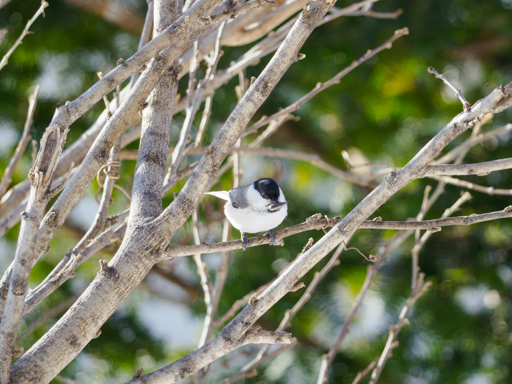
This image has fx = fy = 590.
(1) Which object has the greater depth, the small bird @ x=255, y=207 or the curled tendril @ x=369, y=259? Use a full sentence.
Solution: Comparing the curled tendril @ x=369, y=259 and the small bird @ x=255, y=207, the more distant object is the small bird.
